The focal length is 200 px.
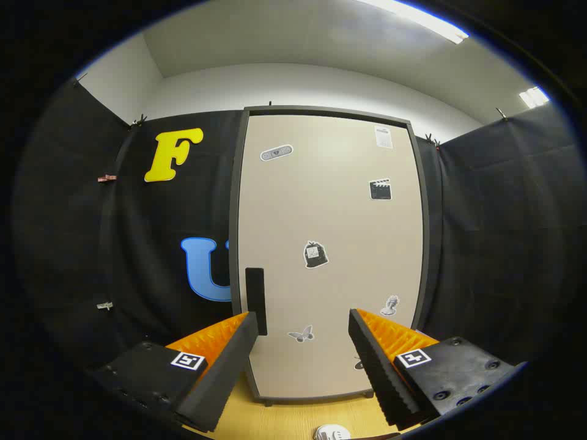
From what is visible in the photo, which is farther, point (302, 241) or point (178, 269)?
point (178, 269)

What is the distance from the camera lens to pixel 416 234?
1.086ft

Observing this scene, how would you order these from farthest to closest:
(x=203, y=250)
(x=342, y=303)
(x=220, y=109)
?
1. (x=220, y=109)
2. (x=203, y=250)
3. (x=342, y=303)

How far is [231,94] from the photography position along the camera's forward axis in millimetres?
1138

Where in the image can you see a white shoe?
[331,432]

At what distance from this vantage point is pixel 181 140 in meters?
0.880

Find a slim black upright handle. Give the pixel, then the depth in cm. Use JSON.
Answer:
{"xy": [255, 293], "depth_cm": 31.7}

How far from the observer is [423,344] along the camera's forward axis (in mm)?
71

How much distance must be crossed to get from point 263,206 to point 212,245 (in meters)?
0.537

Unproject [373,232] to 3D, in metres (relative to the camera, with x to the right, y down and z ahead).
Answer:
(0.140, 0.024, 0.331)

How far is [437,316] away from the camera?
0.779 metres

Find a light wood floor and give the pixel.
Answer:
(286, 418)

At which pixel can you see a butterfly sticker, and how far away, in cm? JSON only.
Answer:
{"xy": [302, 336], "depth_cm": 30.8}

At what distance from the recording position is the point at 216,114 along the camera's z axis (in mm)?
917

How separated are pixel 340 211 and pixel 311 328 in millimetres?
248

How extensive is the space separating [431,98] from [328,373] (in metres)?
2.464

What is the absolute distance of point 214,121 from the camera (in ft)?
2.966

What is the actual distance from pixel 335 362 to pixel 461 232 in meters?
0.973

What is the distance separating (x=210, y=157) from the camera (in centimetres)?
86.3

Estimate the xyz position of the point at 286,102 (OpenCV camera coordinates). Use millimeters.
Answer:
(-60, -917, 1149)

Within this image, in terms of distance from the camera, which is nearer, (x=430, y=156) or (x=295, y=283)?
(x=295, y=283)
